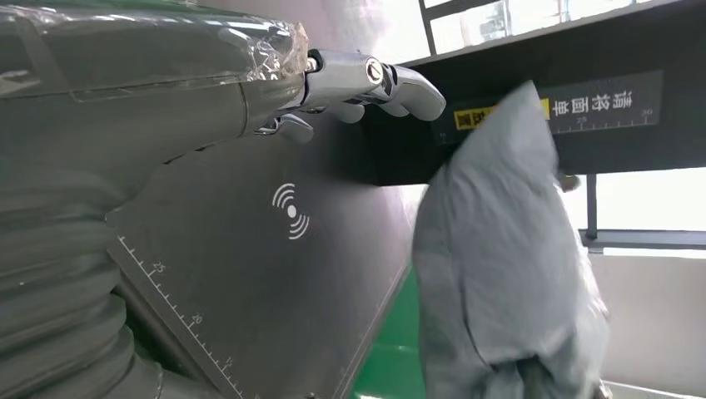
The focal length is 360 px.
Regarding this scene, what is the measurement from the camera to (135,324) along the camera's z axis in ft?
0.760
